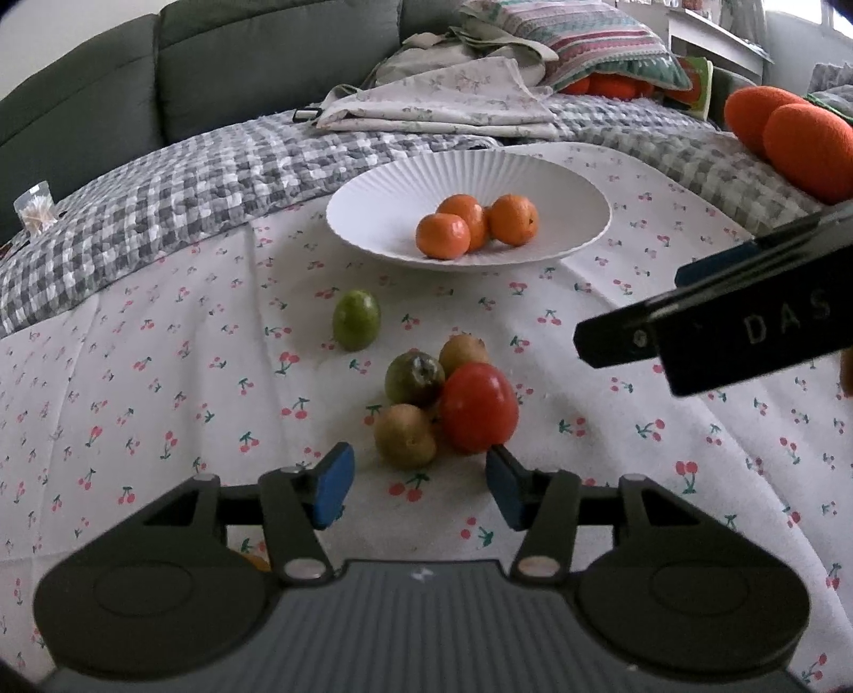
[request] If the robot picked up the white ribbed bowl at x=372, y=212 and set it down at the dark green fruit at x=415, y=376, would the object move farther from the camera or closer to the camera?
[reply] closer
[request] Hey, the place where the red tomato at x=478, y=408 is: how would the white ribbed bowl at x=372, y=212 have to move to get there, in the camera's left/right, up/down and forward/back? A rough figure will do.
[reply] 6 cm right, then 14 cm down, then 15 cm back
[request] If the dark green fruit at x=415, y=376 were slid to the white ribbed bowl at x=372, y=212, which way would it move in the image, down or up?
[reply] up
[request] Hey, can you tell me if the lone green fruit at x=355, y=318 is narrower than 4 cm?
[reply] yes
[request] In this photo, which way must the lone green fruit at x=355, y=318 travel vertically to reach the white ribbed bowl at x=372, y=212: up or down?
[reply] up
